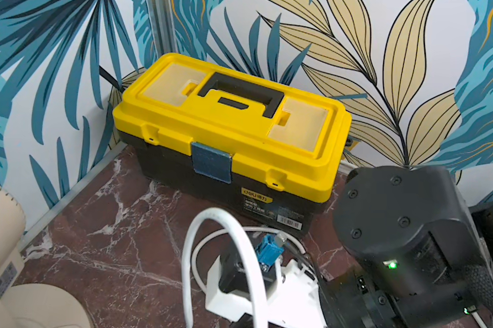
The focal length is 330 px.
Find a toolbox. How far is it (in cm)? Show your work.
Position in the image: (237, 138)
Opposite edges: (116, 107), (336, 173)
Size in the image = √((336 − 116)² + (173 − 107)²) = 230 px
Real size ≈ 35.2 cm
Distance from the camera = focal length × real size ÷ size in the image = 330 × 35.2 ÷ 230 = 50.5 cm
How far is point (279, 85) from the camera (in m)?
0.55
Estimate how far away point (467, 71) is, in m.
0.52
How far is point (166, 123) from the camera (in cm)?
50.0
